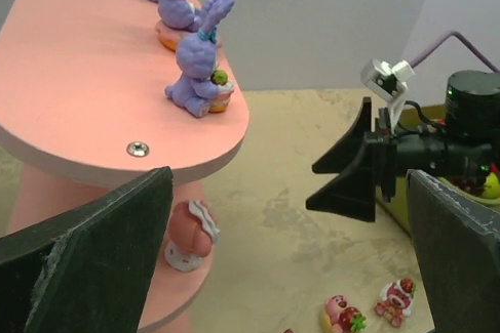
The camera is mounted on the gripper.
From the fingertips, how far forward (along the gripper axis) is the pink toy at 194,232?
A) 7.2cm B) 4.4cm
A
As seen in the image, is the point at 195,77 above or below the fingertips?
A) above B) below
A
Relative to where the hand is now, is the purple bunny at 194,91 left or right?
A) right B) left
B
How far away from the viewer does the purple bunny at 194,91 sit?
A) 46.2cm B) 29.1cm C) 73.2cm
B
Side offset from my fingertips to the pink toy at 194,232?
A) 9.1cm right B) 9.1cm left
B
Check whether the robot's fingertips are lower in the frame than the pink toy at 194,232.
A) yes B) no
B
